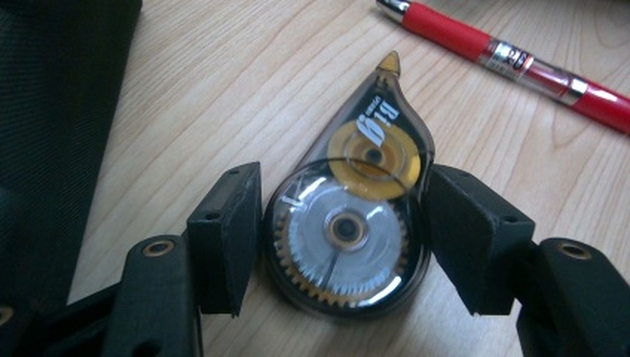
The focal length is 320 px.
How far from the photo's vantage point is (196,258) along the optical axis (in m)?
0.067

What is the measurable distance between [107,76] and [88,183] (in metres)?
0.042

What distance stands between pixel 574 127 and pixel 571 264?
10.5 centimetres

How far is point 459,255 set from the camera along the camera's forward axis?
0.254 feet

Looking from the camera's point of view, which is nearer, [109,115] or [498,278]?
[498,278]

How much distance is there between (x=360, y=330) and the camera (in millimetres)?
95

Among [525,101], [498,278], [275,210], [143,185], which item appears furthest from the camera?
[525,101]

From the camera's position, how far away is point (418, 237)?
8.8 centimetres

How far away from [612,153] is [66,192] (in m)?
0.200

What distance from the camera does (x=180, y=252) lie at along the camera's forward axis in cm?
6.4

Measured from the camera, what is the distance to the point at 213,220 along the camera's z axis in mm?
65

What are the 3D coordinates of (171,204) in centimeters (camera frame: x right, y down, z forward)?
(-4.8, 0.9, 10.8)

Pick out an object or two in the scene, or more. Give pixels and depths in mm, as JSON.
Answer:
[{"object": "correction tape", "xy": [349, 229], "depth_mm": 86}]

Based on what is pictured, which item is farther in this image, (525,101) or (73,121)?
(525,101)

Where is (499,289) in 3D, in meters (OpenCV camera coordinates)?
(0.040, 0.024, 0.069)

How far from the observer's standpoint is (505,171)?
0.122 metres

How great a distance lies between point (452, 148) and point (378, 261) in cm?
6.5

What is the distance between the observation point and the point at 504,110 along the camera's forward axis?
13.6 cm
